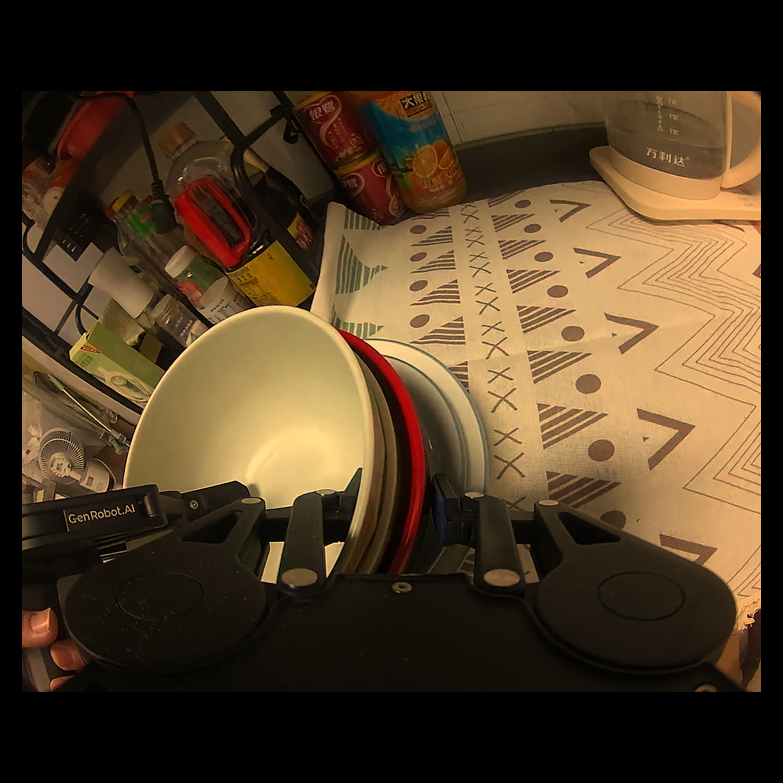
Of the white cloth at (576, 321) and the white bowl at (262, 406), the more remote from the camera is the white cloth.
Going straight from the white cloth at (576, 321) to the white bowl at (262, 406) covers 0.230m.
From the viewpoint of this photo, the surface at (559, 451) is 0.204m away.
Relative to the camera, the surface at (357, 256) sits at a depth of 0.364m.
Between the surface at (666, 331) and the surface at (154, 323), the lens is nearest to the surface at (666, 331).
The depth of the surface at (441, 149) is 0.309m.
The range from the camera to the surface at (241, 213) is 0.270m.
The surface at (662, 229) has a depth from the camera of 0.240m.
